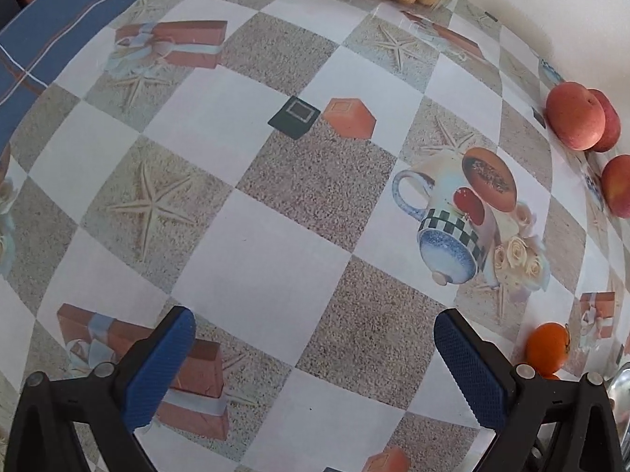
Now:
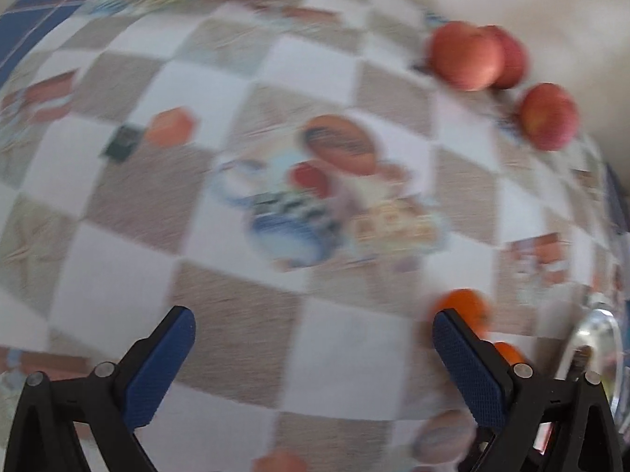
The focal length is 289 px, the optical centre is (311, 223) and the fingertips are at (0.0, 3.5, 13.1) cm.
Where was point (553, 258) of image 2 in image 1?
[607, 314]
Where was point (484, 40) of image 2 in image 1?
[596, 108]
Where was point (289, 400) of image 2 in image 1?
[414, 402]
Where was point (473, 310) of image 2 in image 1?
[551, 346]
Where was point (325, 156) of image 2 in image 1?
[480, 186]
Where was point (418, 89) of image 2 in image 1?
[542, 140]
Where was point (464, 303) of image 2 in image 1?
[547, 339]
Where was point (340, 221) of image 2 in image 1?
[484, 248]
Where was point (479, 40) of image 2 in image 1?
[593, 107]
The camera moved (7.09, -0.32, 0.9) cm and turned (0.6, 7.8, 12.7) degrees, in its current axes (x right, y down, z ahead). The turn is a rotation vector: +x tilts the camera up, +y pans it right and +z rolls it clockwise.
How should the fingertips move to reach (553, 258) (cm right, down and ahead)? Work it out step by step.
Same point in image 1: (607, 314)
Lens distortion: too large to triangulate
Depth by eye: about 19.8 cm
Right of the camera: about 22.6 cm
Down from the camera: about 3.2 cm
Offset = (right, down, depth) - fingertips = (22.6, 3.2, 19.8) - (0.0, 3.5, 13.1) = (22.6, -0.3, 6.7) cm
Between the fingers? no
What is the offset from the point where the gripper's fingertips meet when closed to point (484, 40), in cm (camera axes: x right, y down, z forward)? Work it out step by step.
Same point in image 1: (596, 108)
Lens distortion: too large to triangulate
Depth by eye: about 18.9 cm
Right of the camera: about 15.9 cm
Down from the camera: about -16.8 cm
Offset = (right, down, depth) - fingertips = (15.9, -16.8, 18.9) - (0.0, 3.5, 13.1) = (15.9, -20.3, 5.8) cm
Between the fingers? no
